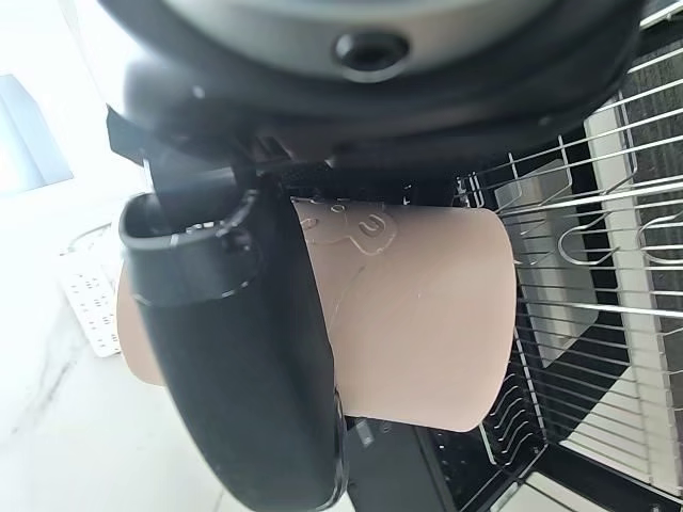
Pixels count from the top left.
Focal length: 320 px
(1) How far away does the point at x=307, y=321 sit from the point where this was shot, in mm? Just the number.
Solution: 72
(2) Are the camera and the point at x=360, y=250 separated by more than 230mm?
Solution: No.
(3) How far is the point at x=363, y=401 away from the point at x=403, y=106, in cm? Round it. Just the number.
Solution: 8
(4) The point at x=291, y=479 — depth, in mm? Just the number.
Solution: 75
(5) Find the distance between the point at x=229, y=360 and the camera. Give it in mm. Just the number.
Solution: 61
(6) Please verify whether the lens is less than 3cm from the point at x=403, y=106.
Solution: No.
